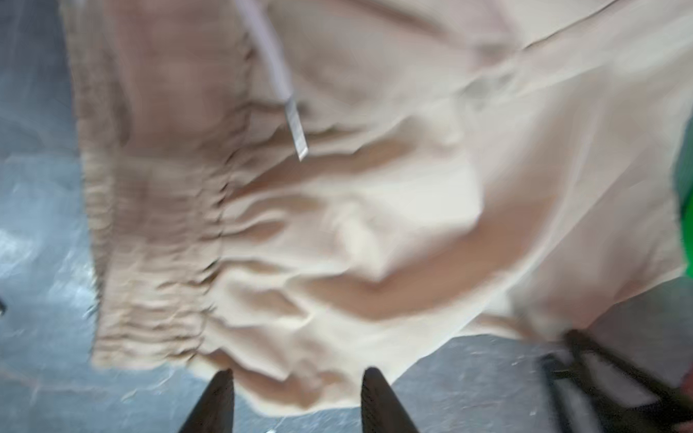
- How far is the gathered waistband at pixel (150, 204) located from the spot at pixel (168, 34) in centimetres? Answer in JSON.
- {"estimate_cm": 5.8}
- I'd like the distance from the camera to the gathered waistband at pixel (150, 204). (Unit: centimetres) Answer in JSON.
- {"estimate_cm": 12.0}
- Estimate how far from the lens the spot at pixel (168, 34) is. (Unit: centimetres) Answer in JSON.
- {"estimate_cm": 11.2}
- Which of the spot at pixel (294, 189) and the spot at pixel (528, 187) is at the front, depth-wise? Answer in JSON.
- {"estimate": "spot at pixel (294, 189)"}
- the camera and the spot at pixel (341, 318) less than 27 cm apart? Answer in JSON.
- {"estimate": true}
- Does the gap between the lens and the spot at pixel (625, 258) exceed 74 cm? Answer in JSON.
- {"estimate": false}
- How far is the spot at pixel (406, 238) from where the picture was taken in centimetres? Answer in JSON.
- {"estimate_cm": 19.6}
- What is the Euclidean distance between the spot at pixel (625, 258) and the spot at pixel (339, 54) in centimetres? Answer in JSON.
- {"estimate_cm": 34.1}
